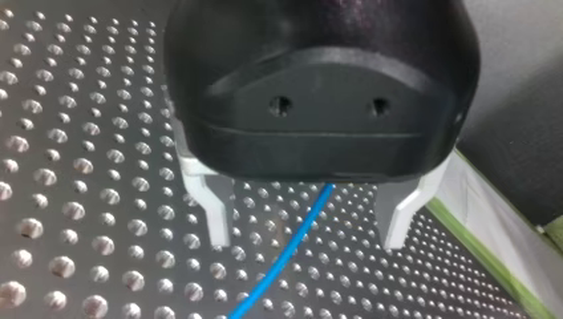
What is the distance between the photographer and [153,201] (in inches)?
8.29

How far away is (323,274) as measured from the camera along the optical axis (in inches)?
11.18

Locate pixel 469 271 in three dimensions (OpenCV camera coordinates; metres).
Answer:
(0.210, 0.114, 0.463)

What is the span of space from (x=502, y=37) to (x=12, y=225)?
72.2cm

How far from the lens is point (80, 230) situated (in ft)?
0.579

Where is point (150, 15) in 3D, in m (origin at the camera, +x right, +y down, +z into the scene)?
(-0.105, -0.121, 0.314)

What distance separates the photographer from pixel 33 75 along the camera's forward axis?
21.0 cm

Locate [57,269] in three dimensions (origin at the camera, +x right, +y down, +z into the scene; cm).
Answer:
(-9.1, 3.9, 16.2)

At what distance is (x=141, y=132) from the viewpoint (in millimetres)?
239

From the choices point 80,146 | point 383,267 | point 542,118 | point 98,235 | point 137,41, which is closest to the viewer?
point 98,235

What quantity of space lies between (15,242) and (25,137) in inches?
2.11

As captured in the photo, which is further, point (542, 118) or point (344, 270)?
point (542, 118)

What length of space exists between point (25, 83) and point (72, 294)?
114 millimetres

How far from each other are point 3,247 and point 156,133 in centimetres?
10.6

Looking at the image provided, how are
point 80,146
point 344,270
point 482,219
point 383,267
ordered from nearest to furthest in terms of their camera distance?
point 80,146 → point 344,270 → point 383,267 → point 482,219

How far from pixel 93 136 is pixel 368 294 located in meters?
0.221

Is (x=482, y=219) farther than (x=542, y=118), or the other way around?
(x=542, y=118)

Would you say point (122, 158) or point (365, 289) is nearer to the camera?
point (122, 158)

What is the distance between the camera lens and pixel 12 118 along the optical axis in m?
0.187

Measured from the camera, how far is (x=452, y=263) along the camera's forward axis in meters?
0.448

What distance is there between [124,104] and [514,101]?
2.261 feet

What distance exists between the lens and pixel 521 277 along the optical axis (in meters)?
0.564

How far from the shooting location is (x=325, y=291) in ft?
0.903
